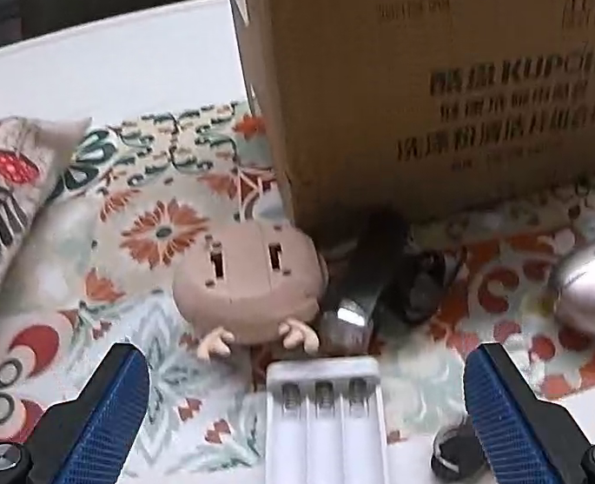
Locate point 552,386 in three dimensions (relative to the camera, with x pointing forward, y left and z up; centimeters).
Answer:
(20.9, -11.1, -6.4)

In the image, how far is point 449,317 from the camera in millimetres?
244

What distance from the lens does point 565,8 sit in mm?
207

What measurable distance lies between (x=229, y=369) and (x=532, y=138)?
193 mm

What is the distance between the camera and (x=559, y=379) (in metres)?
0.211

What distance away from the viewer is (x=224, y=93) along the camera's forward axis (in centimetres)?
42.5

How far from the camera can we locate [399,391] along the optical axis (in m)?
0.220

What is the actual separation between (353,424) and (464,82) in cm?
15.6

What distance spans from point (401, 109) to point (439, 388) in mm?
123

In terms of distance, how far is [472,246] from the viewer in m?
0.274

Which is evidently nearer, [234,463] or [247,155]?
[234,463]

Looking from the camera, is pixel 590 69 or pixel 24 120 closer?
pixel 590 69

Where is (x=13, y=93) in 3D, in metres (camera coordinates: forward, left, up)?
(0.494, 0.303, 0.154)

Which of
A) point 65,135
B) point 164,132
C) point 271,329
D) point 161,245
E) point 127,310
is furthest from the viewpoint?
point 164,132

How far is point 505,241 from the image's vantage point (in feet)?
0.898

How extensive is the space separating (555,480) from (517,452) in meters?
0.013

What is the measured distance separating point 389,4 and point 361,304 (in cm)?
12.3

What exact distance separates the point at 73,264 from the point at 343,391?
179 millimetres

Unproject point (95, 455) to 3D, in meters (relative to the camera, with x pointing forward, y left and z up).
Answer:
(0.086, 0.036, -0.039)

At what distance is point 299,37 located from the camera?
19.6 cm

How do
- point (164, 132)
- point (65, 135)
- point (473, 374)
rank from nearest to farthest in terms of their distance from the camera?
point (473, 374) < point (65, 135) < point (164, 132)

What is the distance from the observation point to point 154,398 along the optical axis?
23.0 centimetres

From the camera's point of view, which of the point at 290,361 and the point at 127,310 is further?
the point at 127,310
